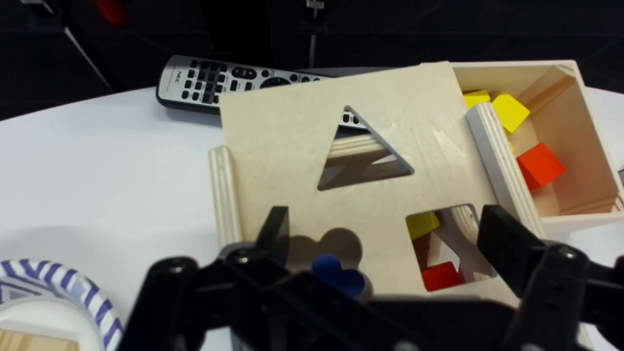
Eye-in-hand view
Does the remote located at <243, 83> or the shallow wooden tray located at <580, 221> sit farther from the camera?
the remote
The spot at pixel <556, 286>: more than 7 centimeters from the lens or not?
yep
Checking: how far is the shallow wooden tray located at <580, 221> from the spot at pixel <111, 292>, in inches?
about 13.6 inches
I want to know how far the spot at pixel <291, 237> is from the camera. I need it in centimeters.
about 16.2 centimeters
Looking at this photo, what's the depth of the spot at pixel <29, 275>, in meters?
about 0.234 meters
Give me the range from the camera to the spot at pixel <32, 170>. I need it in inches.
about 11.3 inches
